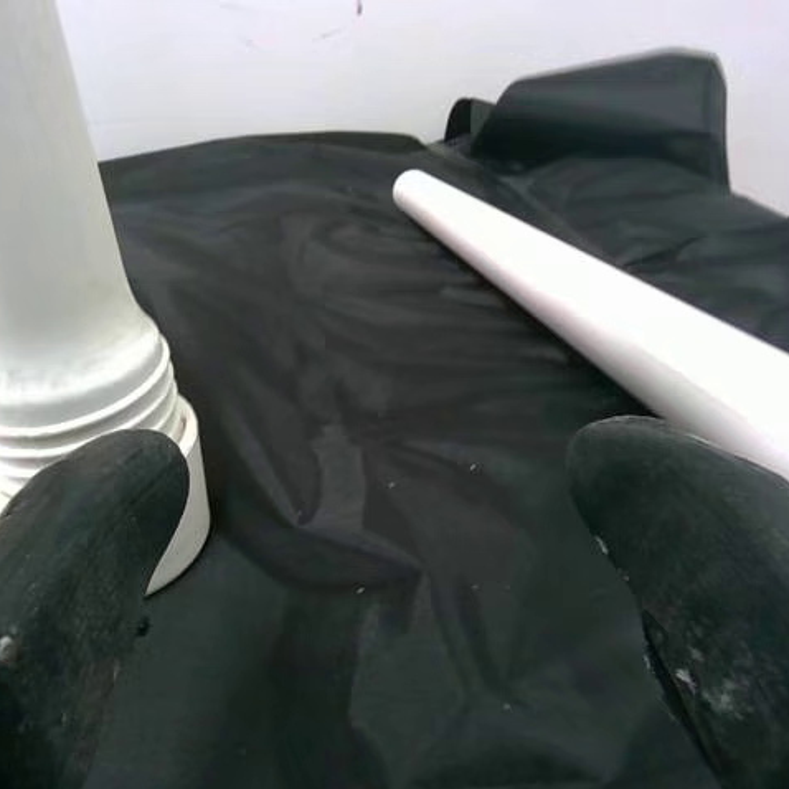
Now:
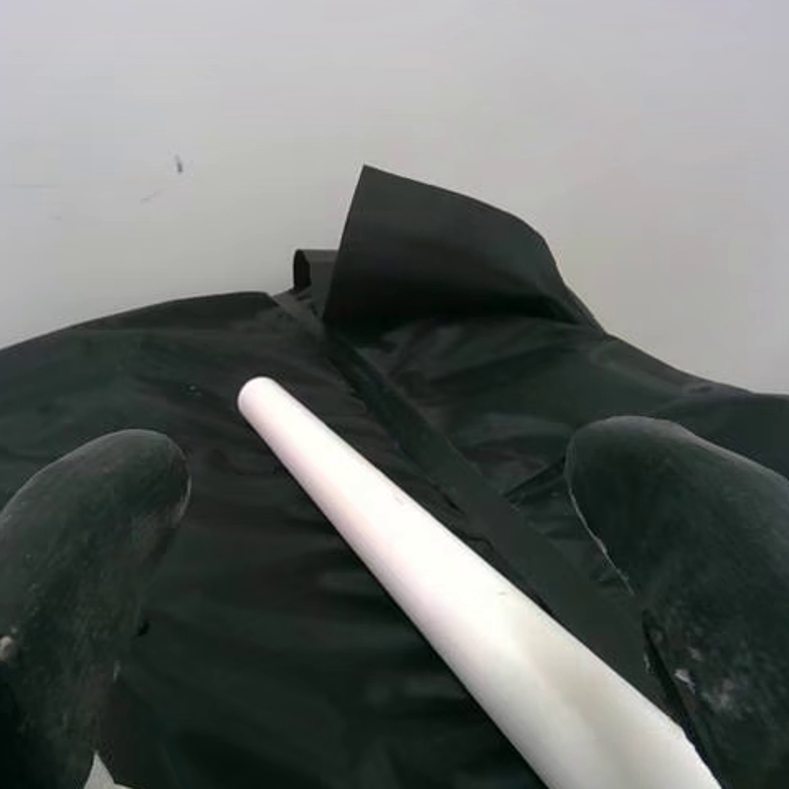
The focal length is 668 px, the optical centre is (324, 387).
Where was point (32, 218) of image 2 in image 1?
[228, 40]
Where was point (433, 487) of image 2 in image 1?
hidden
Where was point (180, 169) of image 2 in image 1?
[360, 11]
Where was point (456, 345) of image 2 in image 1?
[592, 174]
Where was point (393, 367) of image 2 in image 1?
[531, 188]
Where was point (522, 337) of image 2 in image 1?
[655, 170]
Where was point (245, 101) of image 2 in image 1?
out of view
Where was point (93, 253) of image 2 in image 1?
[273, 79]
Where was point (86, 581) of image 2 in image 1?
on the gripper
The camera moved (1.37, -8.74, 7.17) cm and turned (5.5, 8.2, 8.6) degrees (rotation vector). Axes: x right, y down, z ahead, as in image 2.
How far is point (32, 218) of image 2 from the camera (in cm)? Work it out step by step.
In image 1: (228, 40)
Lens distortion: small
Without the rotation = (228, 40) rotated by (-5.5, -8.2, -8.6) degrees = (88, 132)
Shift in y = 132 - 218 = -86 px
Pixels from centre = 132 - 387 = -255 px
Depth = (focal length * move down - pixels from centre * move ahead) / shift = (668 * (-8.74) - (-255) * 7.17) / (-86) = (-5838.32 - (-1828.35)) / (-86) = -4009.97 / (-86) = 46.6 cm
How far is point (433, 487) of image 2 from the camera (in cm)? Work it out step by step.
In image 1: hidden, so can't triangulate
Estimated depth ~ 28.6 cm
